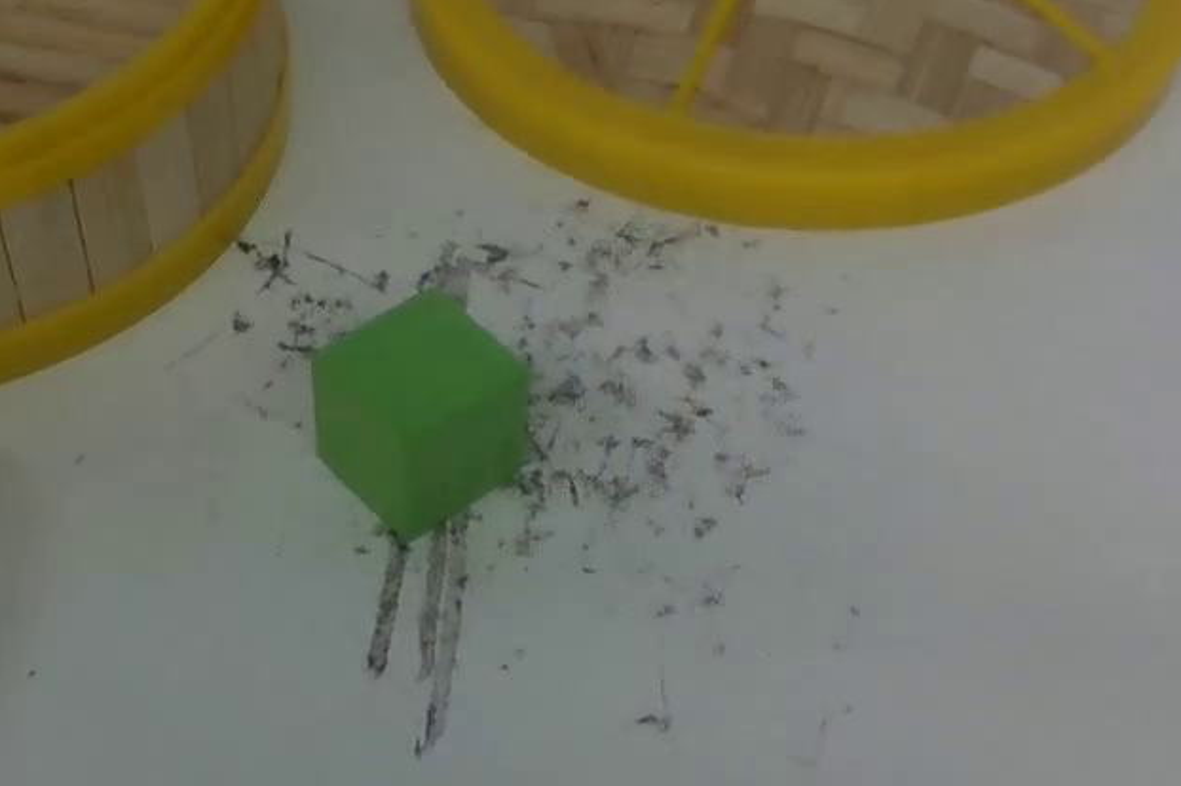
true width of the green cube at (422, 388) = 0.050 m
